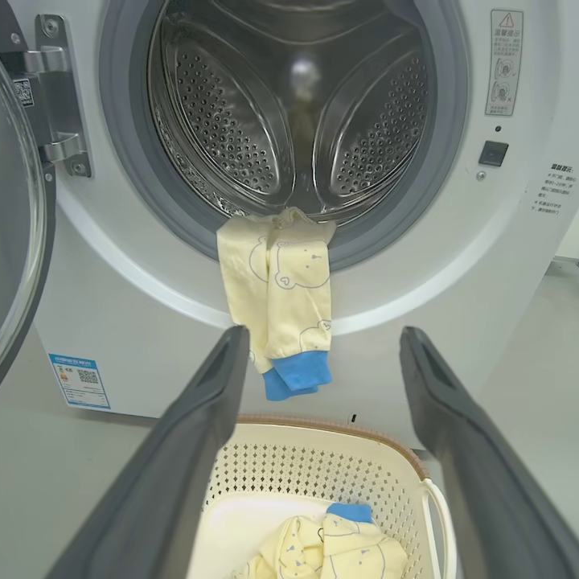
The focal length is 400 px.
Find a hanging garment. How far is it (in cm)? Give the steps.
Position in the image: (283, 282)
Edge pixels: (229, 311), (331, 297)
Size in the image = sqrt((331 - 229)**2 + (311 - 297)**2) = 103 px
Physical size ~ 11.9 cm
Depth = focal length * physical size / size in the image = 400 * 11.9 / 103 = 46.2 cm
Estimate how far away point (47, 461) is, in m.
0.555
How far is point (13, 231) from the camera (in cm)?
26.4
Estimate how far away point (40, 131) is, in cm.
33.2
